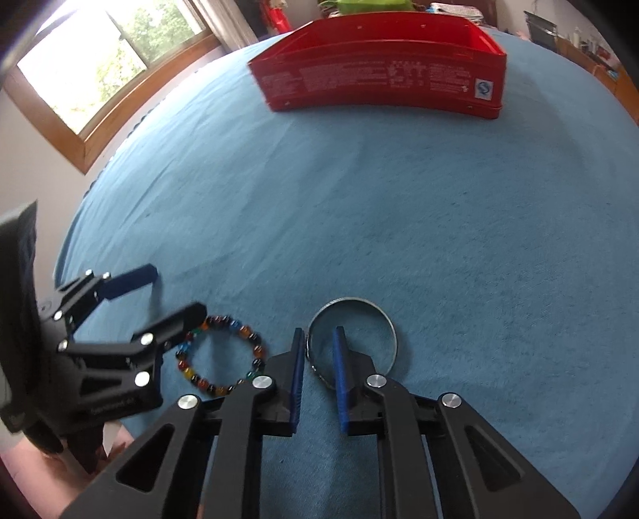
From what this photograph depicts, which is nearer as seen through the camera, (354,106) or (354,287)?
(354,287)

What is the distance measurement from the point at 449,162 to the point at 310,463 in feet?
0.68

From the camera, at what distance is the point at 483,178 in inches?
5.16

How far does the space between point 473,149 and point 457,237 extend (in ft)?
0.27

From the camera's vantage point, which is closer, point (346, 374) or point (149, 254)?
point (346, 374)

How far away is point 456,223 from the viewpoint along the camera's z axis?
0.415 ft

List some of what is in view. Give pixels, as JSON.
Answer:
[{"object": "wood-framed window", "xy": [100, 76]}, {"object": "metal bangle", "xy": [383, 319]}]

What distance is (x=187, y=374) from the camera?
0.14 meters

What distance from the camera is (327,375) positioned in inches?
4.67

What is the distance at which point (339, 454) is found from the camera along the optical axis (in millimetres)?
99

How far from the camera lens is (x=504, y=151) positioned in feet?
0.44

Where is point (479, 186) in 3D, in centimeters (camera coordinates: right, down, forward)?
(10.5, -5.7, 13.0)

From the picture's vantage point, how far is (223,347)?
14.1cm

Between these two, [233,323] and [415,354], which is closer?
[415,354]

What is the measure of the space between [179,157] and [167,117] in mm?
290

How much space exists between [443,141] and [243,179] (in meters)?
0.17

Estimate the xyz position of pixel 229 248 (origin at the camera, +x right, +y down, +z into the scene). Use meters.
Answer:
(-0.065, -0.017, 0.168)

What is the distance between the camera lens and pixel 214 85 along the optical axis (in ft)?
1.26
